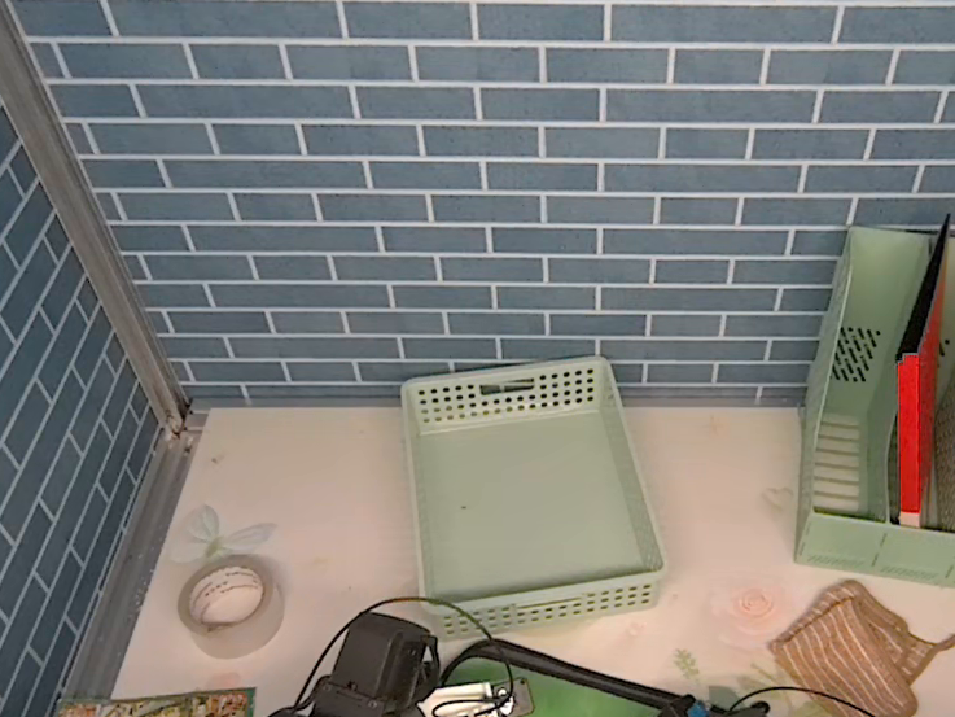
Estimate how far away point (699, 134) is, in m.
0.977
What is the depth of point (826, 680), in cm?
96.5
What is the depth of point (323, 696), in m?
0.690
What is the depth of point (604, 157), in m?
1.003
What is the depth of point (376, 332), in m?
1.185
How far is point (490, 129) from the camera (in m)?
0.974
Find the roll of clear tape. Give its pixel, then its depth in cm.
(233, 607), 103.0 cm
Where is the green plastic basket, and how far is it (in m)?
(529, 508), 1.127 m
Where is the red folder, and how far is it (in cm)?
(915, 384), 88.8 cm
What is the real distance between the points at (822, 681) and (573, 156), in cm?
59.9
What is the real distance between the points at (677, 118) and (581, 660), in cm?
56.3
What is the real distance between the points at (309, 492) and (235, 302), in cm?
24.5
